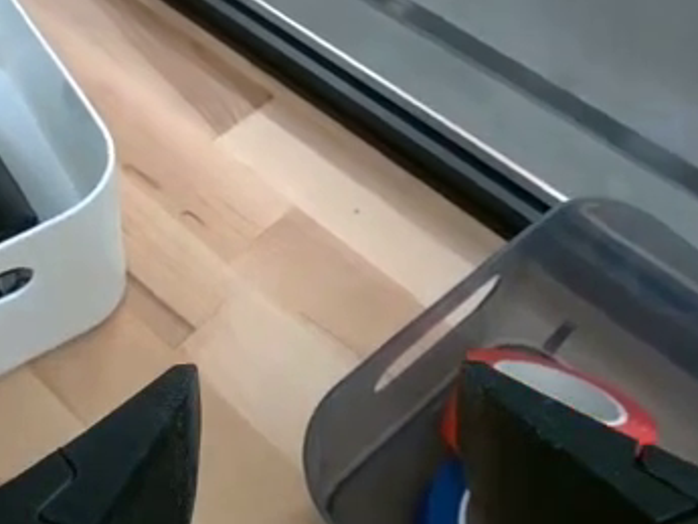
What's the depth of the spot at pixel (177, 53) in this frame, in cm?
Roughly 34.6 centimeters
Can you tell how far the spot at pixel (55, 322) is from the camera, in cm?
Roughly 22.9 centimeters
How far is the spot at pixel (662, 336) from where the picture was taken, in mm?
Roughly 280 millimeters
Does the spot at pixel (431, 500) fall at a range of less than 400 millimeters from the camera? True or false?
True
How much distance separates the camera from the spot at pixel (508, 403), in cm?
Roughly 9.0 centimeters
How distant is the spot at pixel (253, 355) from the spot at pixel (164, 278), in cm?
Roughly 5.2 centimeters
